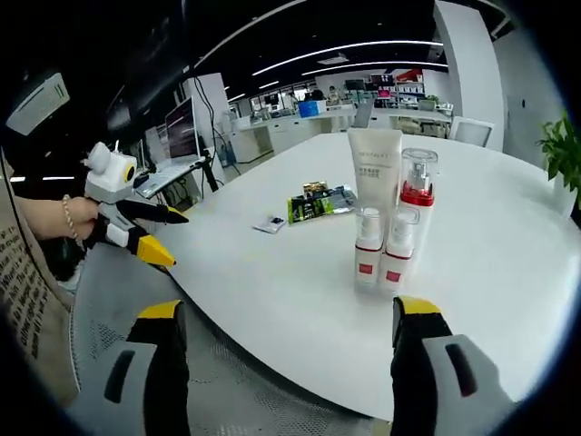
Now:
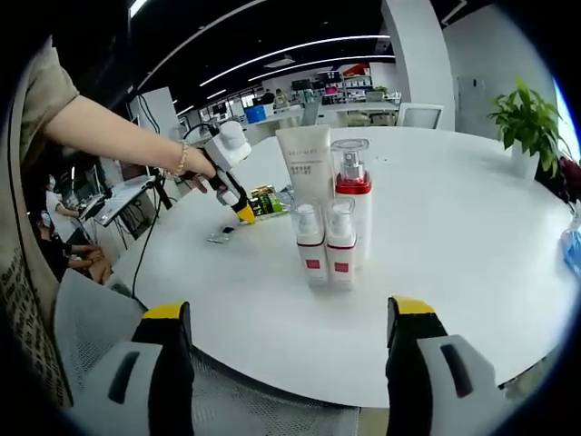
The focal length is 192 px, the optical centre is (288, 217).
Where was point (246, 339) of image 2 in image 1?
[282, 334]
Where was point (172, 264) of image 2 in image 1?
[213, 247]
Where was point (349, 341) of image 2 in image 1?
[384, 351]
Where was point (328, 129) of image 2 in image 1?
[400, 135]
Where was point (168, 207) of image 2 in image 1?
[214, 189]
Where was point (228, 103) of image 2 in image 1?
[280, 94]
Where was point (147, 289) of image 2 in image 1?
[184, 269]
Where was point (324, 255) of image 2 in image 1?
[378, 262]
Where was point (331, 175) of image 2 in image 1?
[397, 182]
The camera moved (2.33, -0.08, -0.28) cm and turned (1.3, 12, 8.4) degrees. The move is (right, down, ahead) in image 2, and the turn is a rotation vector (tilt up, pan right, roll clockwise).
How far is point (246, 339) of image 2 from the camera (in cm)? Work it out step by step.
In image 1: (282, 334)
Lens distortion: too large to triangulate
Depth ≈ 19.5 cm
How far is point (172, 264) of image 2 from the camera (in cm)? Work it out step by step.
In image 1: (213, 247)
Lens distortion: too large to triangulate
Depth ≈ 34.7 cm
